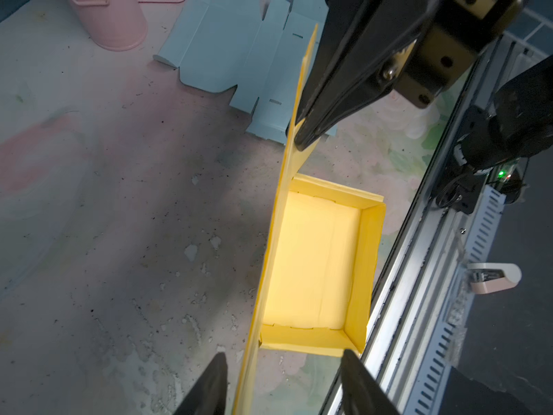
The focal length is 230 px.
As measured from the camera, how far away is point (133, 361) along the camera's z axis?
28.1cm

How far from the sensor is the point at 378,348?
30.7 cm

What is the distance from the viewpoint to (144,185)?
1.147ft

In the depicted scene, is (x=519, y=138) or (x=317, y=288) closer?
(x=317, y=288)

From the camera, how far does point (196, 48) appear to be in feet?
1.403

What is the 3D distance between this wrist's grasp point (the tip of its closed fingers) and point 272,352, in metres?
0.238

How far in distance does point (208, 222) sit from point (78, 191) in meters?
0.187

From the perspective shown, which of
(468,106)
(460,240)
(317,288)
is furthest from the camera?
(468,106)

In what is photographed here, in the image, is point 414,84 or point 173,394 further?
point 173,394

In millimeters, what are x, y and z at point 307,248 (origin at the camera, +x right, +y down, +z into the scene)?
(34, 44, 251)

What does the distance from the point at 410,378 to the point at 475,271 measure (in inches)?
7.17

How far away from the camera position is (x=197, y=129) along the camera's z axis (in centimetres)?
38.4

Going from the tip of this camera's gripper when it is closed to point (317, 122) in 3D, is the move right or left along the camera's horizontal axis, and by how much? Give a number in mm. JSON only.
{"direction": "right", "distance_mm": 20}

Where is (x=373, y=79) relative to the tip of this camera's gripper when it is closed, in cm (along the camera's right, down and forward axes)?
(5.7, -13.0, 5.6)

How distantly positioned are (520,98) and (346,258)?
11.28 inches

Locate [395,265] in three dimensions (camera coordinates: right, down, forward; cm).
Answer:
(18.3, 8.4, 34.4)

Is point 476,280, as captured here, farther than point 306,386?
Yes

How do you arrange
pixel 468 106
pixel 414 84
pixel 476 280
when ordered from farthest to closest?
pixel 468 106 > pixel 476 280 > pixel 414 84

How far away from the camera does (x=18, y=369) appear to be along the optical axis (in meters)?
0.270

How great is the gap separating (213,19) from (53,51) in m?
0.261

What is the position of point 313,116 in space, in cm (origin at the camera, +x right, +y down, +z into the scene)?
(2.0, -4.6, 13.0)

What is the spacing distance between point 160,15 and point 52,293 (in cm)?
45.1

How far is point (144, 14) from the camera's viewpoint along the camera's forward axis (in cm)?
44.4

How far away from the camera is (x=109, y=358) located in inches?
11.00

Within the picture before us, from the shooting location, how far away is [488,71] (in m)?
0.475

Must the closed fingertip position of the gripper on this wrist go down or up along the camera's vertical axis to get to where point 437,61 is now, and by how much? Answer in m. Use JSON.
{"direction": "up", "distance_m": 0.135}

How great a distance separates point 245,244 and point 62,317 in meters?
0.240
